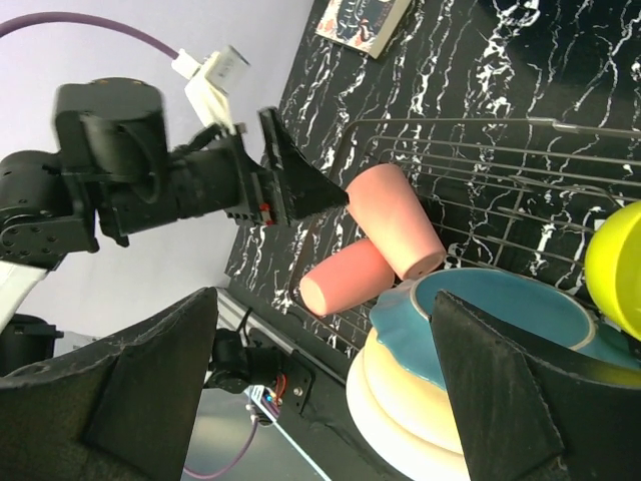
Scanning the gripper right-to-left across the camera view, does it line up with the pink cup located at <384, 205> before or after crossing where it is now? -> Before.
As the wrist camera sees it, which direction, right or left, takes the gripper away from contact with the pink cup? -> Left.
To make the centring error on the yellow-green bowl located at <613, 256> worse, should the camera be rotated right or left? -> Left.
